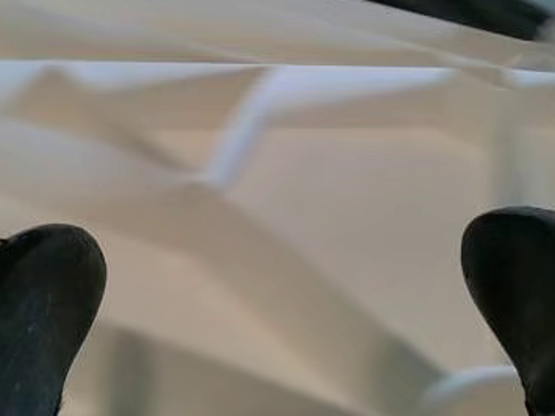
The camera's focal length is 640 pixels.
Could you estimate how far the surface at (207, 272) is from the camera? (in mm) The camera sees the surface at (207, 272) at a depth of 188 mm.
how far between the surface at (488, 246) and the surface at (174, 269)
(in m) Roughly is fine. The real-world distance between the surface at (488, 246) and the surface at (174, 269) is approximately 0.11 m.
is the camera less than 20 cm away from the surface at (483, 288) yes
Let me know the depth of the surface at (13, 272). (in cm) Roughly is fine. The surface at (13, 272) has a depth from the camera of 8 cm.
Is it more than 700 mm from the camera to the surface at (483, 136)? no
